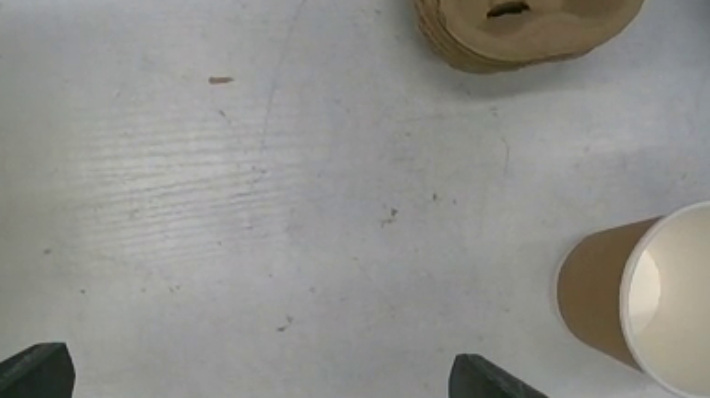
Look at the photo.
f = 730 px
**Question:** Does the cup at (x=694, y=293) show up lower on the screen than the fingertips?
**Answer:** no

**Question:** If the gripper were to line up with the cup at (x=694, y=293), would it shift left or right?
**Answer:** right

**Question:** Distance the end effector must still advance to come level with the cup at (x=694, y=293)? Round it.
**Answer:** around 16 cm

